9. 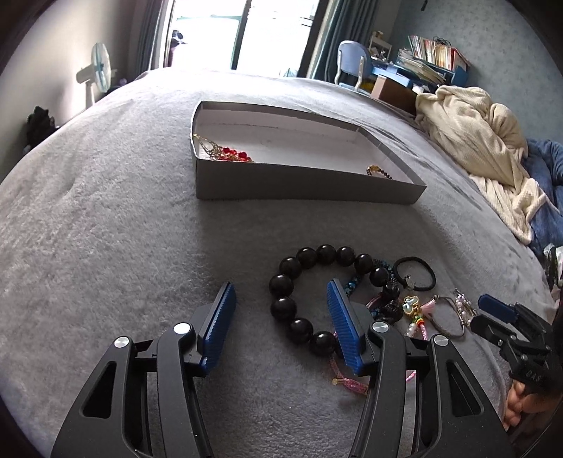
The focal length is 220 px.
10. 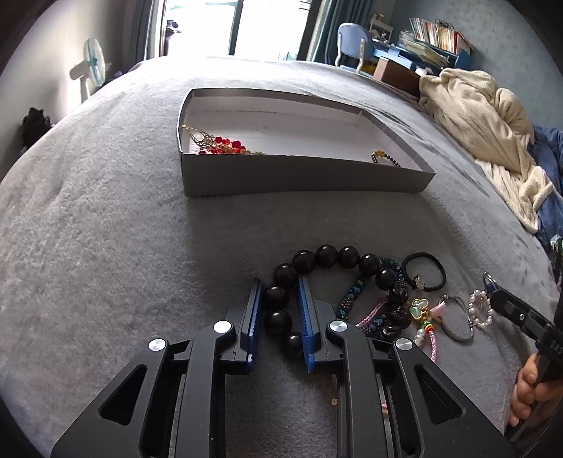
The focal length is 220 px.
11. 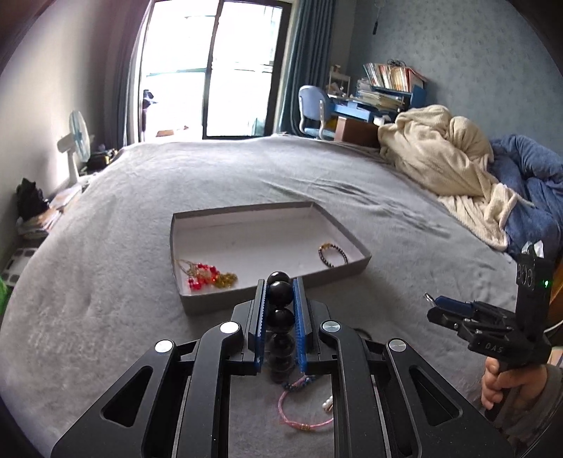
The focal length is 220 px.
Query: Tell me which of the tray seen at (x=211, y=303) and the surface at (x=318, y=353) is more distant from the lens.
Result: the tray seen at (x=211, y=303)
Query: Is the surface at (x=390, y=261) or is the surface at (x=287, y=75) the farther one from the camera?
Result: the surface at (x=287, y=75)
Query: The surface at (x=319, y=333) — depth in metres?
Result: ~0.078 m
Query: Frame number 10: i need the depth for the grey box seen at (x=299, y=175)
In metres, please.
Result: ~0.163 m
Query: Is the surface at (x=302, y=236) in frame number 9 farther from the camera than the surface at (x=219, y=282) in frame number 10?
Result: yes
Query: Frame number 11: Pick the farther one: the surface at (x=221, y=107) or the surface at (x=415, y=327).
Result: the surface at (x=221, y=107)
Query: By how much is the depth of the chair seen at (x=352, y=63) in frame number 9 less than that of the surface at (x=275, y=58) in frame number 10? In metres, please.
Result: 0.867 m
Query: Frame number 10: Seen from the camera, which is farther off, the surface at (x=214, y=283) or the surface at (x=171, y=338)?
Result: the surface at (x=214, y=283)
